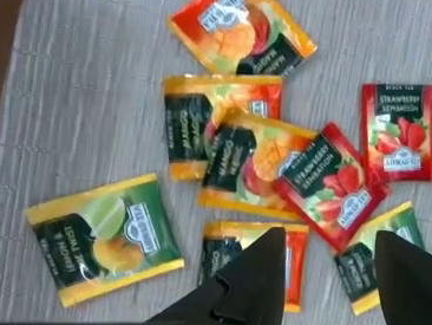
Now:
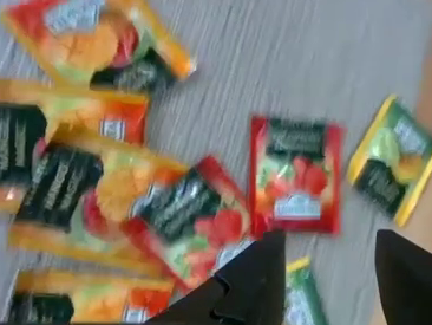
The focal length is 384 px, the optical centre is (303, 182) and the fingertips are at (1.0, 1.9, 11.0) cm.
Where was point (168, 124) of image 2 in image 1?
[297, 98]
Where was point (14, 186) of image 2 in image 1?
[196, 159]
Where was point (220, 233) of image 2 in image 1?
[343, 186]
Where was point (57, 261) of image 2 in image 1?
[228, 214]
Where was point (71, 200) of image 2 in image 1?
[236, 167]
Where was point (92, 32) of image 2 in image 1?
[235, 26]
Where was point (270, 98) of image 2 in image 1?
[376, 66]
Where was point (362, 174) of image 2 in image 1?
out of view
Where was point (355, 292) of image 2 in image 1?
out of view
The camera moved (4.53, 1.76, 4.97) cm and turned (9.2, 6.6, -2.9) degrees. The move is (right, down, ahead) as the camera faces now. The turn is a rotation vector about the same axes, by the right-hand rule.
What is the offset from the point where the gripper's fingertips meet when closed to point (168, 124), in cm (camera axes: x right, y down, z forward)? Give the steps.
Match in image 1: (297, 98)
Lens distortion: small
Corrected for the turn = (297, 98) rotated by (-9.2, -6.6, 2.9) degrees = (256, 159)
Shift in x = 256 - 168 = 88 px
Pixels from centre = 256 - 303 = -47 px
Depth = (focal length * move right - pixels from centre * move ahead) / shift = (384 * 4.53 - (-47) * 4.97) / 88 = (1739.52 - (-233.59)) / 88 = 1973.11 / 88 = 22.4 cm
Right of the camera = (x - centre x) * depth / focal length = (168 - 303) * 22.4 / 384 = -7.9 cm
Down from the camera = (y - centre y) * depth / focal length = (124 - 182) * 22.4 / 384 = -3.4 cm
From the fingertips = (right, down, depth) - fingertips = (-7.9, -3.4, 22.4) - (1.0, 1.9, 11.0) = (-8.9, -5.3, 11.4) cm
Between the fingers? no
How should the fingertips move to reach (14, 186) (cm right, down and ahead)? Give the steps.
Match in image 1: (196, 159)
Lens distortion: small
Corrected for the turn = (196, 159) rotated by (-9.2, -6.6, 2.9) degrees = (146, 214)
Shift in x = 146 - 14 = 132 px
Pixels from centre = 146 - 303 = -157 px
Depth = (focal length * move right - pixels from centre * move ahead) / shift = (384 * 4.53 - (-157) * 4.97) / 132 = (1739.52 - (-780.29)) / 132 = 2519.81 / 132 = 19.1 cm
Right of the camera: about -14.6 cm
Down from the camera: about 0.2 cm
From the fingertips = (right, down, depth) - fingertips = (-14.6, 0.2, 19.1) - (1.0, 1.9, 11.0) = (-15.6, -1.7, 8.1) cm
Between the fingers? no
